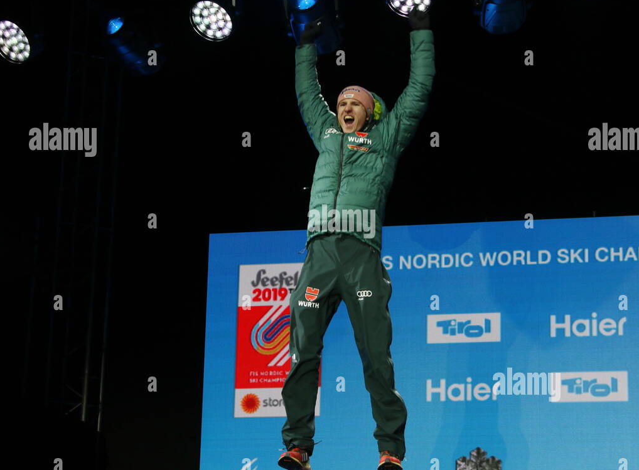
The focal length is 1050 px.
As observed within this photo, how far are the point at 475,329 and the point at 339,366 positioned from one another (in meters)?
0.90

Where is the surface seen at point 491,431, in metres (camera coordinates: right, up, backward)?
(1.05, -1.19, -6.32)

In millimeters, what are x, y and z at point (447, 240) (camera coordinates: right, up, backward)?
(829, -32, -6746)

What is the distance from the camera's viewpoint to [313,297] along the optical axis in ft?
16.0

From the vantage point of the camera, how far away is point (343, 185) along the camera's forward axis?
5030 millimetres

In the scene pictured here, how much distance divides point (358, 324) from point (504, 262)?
2025 mm

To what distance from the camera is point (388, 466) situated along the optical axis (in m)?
4.62

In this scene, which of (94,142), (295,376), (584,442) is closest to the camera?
(295,376)

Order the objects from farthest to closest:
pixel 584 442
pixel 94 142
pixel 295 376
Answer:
pixel 94 142 → pixel 584 442 → pixel 295 376

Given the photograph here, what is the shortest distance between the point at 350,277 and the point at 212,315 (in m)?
2.33

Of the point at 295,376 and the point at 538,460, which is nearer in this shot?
the point at 295,376

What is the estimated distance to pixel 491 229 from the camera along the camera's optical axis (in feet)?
22.0

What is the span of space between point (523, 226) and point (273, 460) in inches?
85.8

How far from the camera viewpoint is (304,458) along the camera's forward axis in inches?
183

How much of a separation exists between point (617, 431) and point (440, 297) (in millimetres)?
1347

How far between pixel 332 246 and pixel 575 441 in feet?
7.49

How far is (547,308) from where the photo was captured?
6.46m

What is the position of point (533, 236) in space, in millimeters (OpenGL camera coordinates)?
(1360, -12, -6638)

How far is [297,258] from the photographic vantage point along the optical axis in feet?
22.8

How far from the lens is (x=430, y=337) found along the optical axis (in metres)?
6.59

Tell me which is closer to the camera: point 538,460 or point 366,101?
point 366,101

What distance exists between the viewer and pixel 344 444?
21.5 ft

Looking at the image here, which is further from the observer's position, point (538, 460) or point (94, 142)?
point (94, 142)
